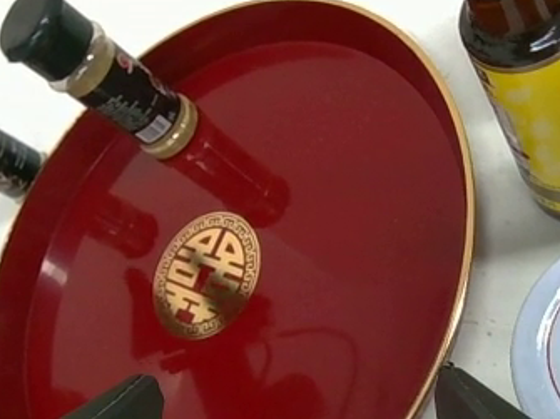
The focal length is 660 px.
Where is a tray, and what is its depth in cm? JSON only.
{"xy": [291, 399], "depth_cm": 28.9}
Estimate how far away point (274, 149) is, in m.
0.344
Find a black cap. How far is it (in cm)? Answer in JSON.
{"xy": [45, 35], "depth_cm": 30.0}
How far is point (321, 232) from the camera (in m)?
0.310
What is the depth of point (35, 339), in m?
0.397
